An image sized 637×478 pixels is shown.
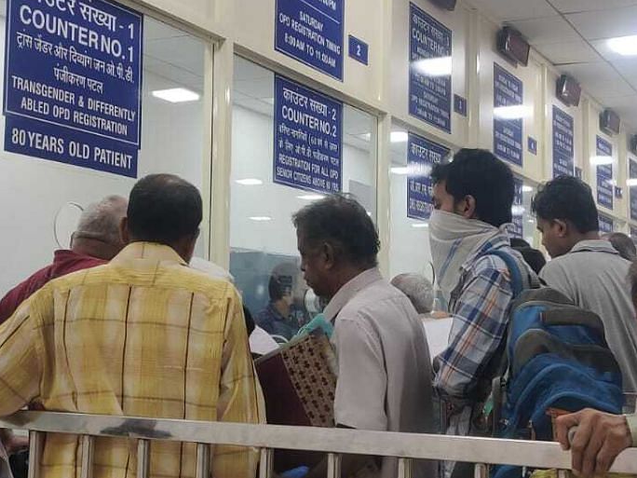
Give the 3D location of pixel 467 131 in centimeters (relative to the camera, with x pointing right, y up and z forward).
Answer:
(98, 70, 564)

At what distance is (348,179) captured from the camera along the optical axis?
439cm

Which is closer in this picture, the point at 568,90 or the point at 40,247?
the point at 40,247

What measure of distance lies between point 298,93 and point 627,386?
2114 millimetres

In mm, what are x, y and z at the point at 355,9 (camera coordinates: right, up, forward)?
(188, 1168, 4400)

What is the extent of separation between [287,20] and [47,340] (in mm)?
2397

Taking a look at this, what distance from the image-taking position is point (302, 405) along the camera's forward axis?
1926 millimetres

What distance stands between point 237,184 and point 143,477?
2123mm

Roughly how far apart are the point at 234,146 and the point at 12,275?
49.8 inches

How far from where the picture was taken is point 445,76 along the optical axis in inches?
211

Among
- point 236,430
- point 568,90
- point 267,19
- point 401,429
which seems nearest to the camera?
point 236,430

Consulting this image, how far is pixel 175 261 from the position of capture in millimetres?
1842

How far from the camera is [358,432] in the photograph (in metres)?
1.47

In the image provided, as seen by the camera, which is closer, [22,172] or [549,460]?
[549,460]

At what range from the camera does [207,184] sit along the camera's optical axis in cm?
340

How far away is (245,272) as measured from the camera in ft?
12.3

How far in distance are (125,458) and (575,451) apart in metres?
0.90

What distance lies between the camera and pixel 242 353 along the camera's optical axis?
5.96 feet

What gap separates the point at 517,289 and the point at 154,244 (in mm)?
894

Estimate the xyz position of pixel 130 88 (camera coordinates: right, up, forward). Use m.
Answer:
(-0.63, 0.50, 2.93)

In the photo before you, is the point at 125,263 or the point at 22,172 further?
the point at 22,172

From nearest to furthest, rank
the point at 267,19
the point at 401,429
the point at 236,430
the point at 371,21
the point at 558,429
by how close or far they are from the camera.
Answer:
1. the point at 558,429
2. the point at 236,430
3. the point at 401,429
4. the point at 267,19
5. the point at 371,21

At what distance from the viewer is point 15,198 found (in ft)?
10.3
